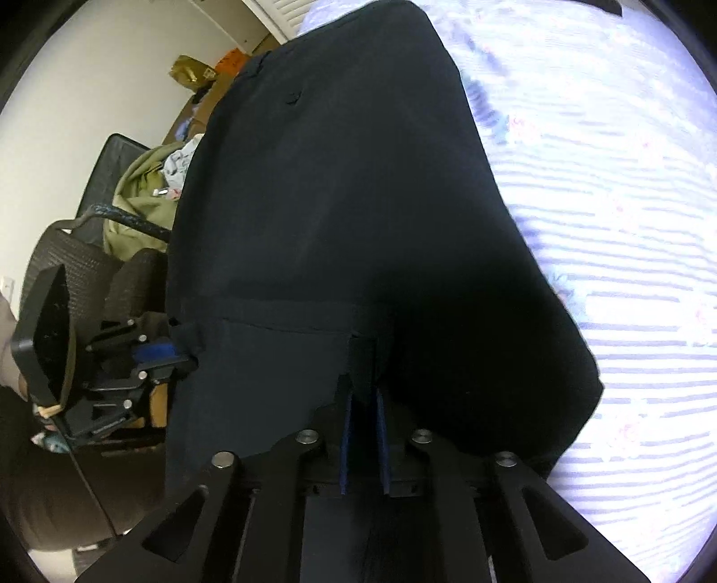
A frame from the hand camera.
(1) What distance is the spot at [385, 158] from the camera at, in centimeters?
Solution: Measured from the camera, the spot at [385, 158] is 11.5 cm away.
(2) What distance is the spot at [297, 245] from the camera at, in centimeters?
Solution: Measured from the camera, the spot at [297, 245] is 13.7 cm away.
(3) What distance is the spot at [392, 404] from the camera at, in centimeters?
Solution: Measured from the camera, the spot at [392, 404] is 9.4 cm away.
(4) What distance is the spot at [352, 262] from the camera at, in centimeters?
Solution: Measured from the camera, the spot at [352, 262] is 12.1 cm away.
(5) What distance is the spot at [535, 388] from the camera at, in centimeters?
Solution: Measured from the camera, the spot at [535, 388] is 8.0 cm away.
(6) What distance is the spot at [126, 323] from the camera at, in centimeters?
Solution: Measured from the camera, the spot at [126, 323] is 16.1 cm away.
